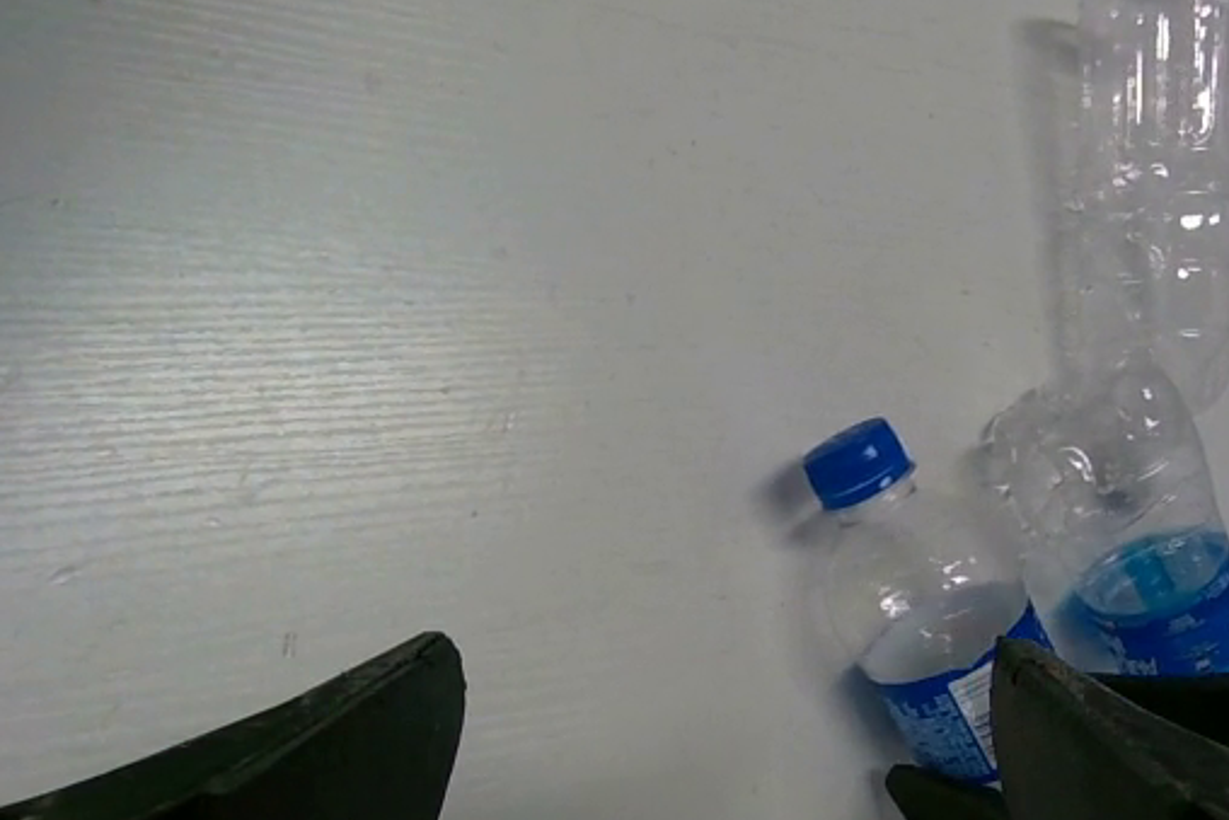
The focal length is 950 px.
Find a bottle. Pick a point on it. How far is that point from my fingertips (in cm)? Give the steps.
Where the fingertips would meet: at (721, 658), depth ≈ 14.9 cm
Bottle: at (922, 584), depth ≈ 30.2 cm
Forward = object depth - fingertip depth = 30.2 - 14.9 = 15.3 cm
Right of the fingertips ≈ 5.8 cm
Down from the fingertips ≈ -0.6 cm
Distance = sqrt(forward^2 + right^2 + down^2) = sqrt(15.3^2 + 5.8^2 + (-0.6)^2) = 16.4 cm
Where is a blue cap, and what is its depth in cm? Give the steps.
Pixel: (862, 458)
Opposite edges: (814, 488), (898, 440)
Size in pixels = sqrt((898 - 814)^2 + (488 - 440)^2) = 97 px
Actual size ≈ 2.9 cm
Distance = focal length * actual size / size in pixels = 950 * 2.9 / 97 = 28.4 cm
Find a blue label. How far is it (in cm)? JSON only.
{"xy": [1213, 632], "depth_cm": 33.7}
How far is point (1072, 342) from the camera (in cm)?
39.3
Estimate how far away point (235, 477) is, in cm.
23.1
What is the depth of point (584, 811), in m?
0.273
